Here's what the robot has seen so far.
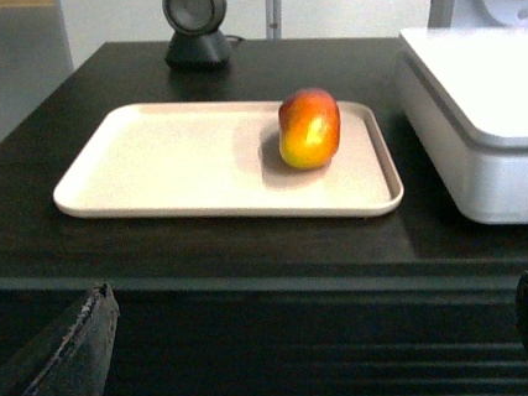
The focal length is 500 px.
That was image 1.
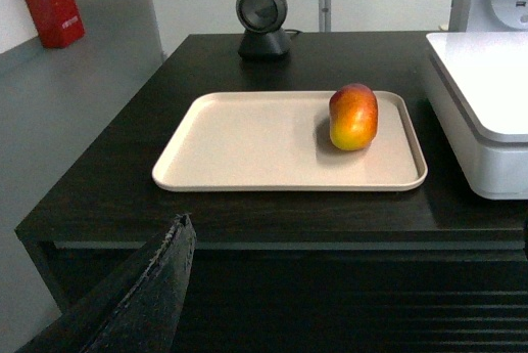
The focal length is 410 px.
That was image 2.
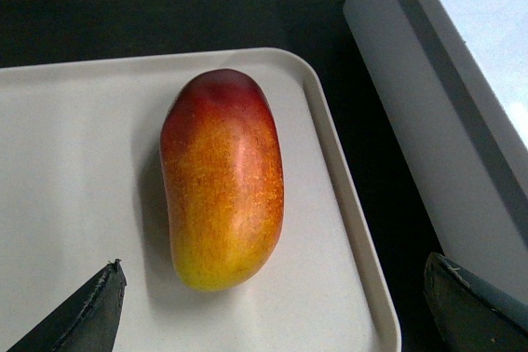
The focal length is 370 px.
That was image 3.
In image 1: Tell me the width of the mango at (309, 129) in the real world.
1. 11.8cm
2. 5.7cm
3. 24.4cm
2. 5.7cm
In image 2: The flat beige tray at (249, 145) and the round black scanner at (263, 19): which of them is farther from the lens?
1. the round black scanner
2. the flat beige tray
1. the round black scanner
